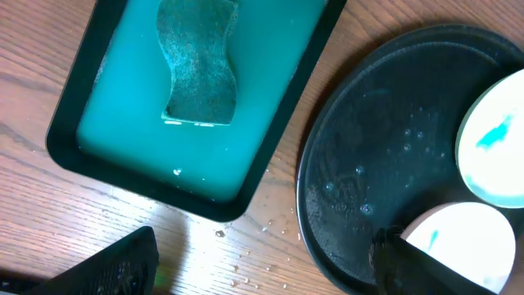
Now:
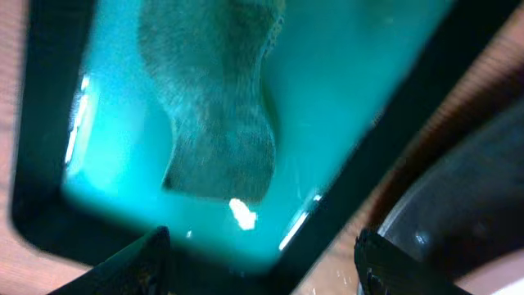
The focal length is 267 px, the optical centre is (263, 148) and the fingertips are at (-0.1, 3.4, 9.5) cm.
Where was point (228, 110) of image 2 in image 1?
[208, 61]
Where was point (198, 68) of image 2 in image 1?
[192, 34]
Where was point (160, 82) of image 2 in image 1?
[167, 44]
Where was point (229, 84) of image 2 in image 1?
[209, 45]
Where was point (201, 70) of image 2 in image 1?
[193, 36]
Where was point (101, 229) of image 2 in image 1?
[105, 165]
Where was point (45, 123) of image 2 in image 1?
[86, 69]
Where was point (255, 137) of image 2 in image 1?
[225, 80]
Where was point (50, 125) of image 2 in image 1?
[88, 73]
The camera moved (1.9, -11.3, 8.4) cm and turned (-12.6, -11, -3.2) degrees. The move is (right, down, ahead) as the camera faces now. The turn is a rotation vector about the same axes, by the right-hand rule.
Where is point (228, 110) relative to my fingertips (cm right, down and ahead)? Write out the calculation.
Match in image 1: (208, 61)
Lens distortion: small
Corrected for the turn = (208, 61) rotated by (12.6, 11, 3.2) degrees = (264, -10)
Disparity in y = -10 - 110 = -120 px
Pixels from centre = -10 - 148 = -158 px
Depth = (focal length * move down - pixels from centre * move ahead) / disparity = (267 * (-11.3) - (-158) * 8.4) / (-120) = (-3017.1 - (-1327.2)) / (-120) = -1689.9 / (-120) = 14.1 cm
Right of the camera = (x - centre x) * depth / focal length = (228 - 263) * 14.1 / 267 = -1.8 cm
Down from the camera = (y - centre y) * depth / focal length = (110 - 148) * 14.1 / 267 = -2.0 cm
Offset = (right, down, depth) - fingertips = (-1.8, -2.0, 14.1) - (-0.1, 3.4, 9.5) = (-1.7, -5.4, 4.6) cm
Between the fingers? no
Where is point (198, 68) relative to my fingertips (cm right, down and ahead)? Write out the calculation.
Match in image 1: (192, 34)
Lens distortion: small
Corrected for the turn = (192, 34) rotated by (12.6, 11, 3.2) degrees = (248, -42)
Disparity in y = -42 - 68 = -110 px
Pixels from centre = -42 - 148 = -190 px
Depth = (focal length * move down - pixels from centre * move ahead) / disparity = (267 * (-11.3) - (-190) * 8.4) / (-110) = (-3017.1 - (-1596)) / (-110) = -1421.1 / (-110) = 12.9 cm
Right of the camera = (x - centre x) * depth / focal length = (198 - 263) * 12.9 / 267 = -3.1 cm
Down from the camera = (y - centre y) * depth / focal length = (68 - 148) * 12.9 / 267 = -3.9 cm
Offset = (right, down, depth) - fingertips = (-3.1, -3.9, 12.9) - (-0.1, 3.4, 9.5) = (-3.0, -7.3, 3.4) cm
Between the fingers? no
